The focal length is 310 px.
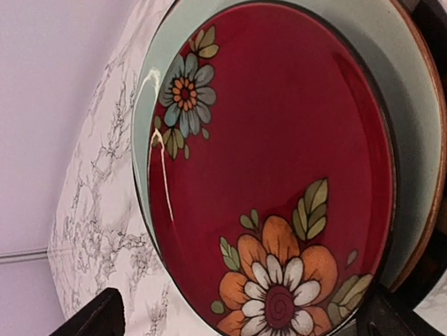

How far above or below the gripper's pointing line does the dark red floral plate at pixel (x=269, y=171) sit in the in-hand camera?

2.3 centimeters up

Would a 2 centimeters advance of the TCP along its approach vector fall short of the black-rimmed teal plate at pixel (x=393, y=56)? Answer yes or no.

yes

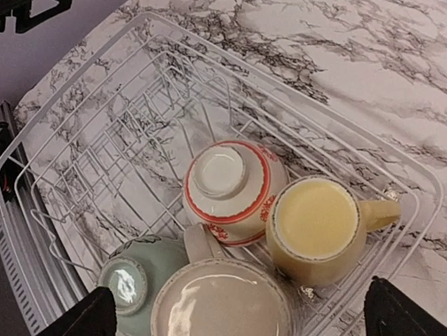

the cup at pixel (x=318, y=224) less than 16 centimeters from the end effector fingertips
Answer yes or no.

yes

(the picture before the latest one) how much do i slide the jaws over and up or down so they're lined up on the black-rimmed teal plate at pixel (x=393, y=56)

5.2 centimeters right and 7.7 centimeters up

